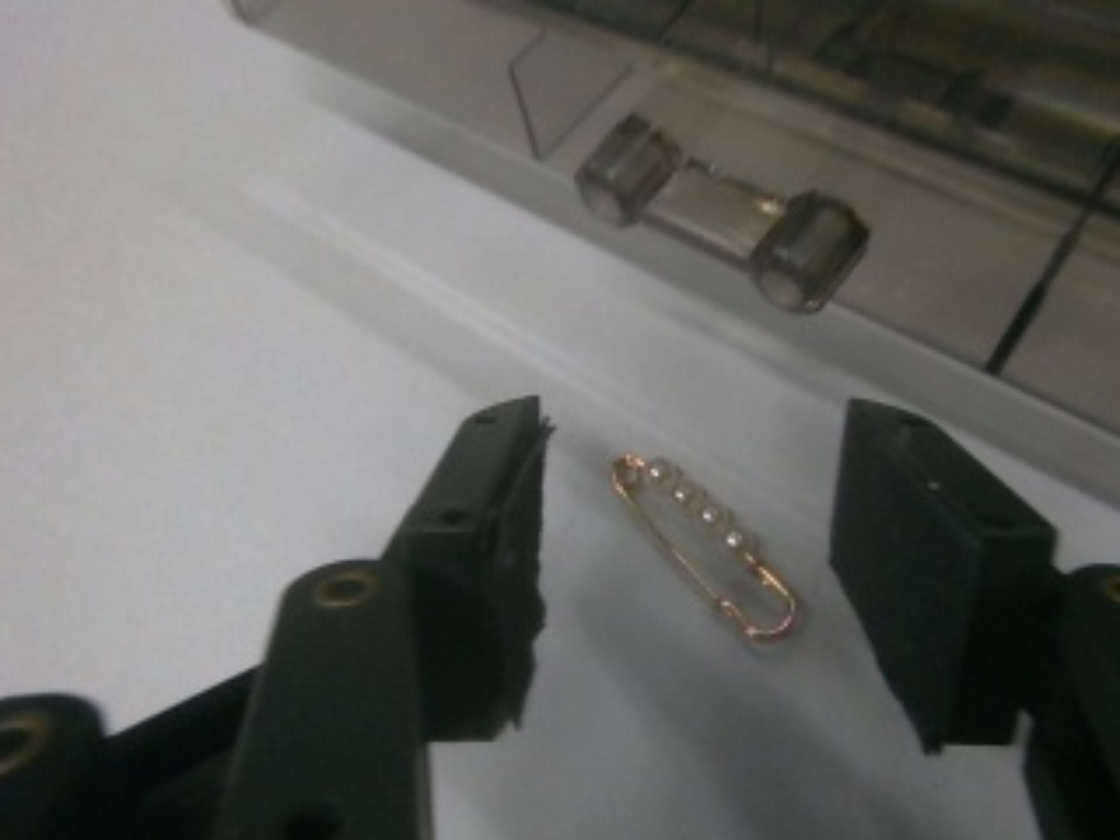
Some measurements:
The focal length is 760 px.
* **width of the small gold pin at pixel 708,547:** 0.5 inches
* **camera range to the small gold pin at pixel 708,547:** 4.8 inches
* **the small gold pin at pixel 708,547 long side:** 1.5 inches
